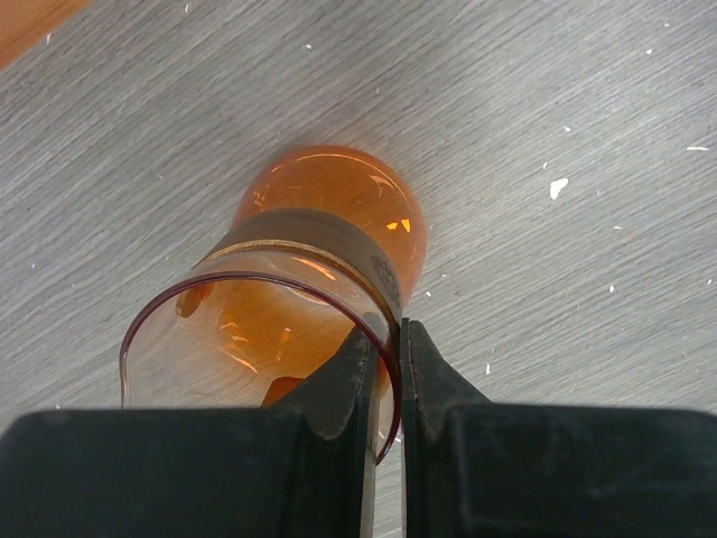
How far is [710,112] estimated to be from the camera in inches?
8.08

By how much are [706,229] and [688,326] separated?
0.180 ft

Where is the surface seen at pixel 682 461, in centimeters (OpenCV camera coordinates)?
(2.1, 1.3, 3.0)

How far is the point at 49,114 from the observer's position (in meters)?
0.238

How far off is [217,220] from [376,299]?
14.5 cm

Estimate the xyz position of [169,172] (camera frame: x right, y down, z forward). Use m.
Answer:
(-0.091, -0.047, 0.242)

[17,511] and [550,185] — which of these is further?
[550,185]

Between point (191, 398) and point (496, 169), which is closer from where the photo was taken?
point (191, 398)

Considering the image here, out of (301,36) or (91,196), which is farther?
(91,196)

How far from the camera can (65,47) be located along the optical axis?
0.739ft

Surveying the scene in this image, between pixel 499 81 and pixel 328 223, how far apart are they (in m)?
0.117

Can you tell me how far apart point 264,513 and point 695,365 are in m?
0.297

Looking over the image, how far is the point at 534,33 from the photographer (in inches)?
7.93

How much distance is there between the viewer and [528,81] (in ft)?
0.686

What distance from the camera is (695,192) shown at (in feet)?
0.718

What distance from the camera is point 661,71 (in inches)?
7.92

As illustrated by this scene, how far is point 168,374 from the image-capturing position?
0.138m
